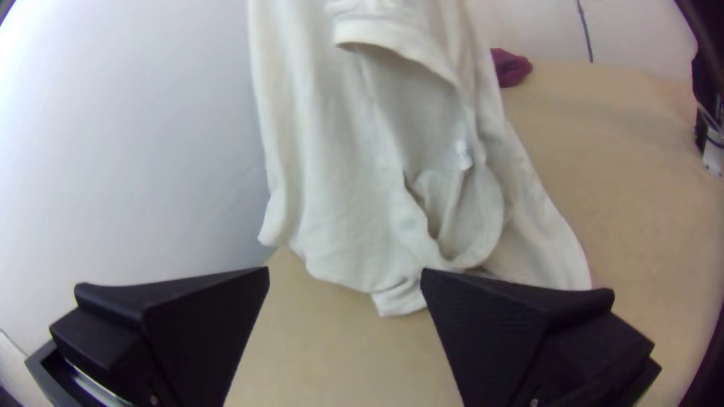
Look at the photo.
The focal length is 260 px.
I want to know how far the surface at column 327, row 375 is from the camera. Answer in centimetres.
24.4 centimetres
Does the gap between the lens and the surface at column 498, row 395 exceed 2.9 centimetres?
yes
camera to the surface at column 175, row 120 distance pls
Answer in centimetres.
41.9 centimetres
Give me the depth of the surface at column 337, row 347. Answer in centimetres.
26.5 centimetres
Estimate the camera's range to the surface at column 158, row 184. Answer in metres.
0.428 metres
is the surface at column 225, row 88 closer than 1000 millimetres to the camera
yes
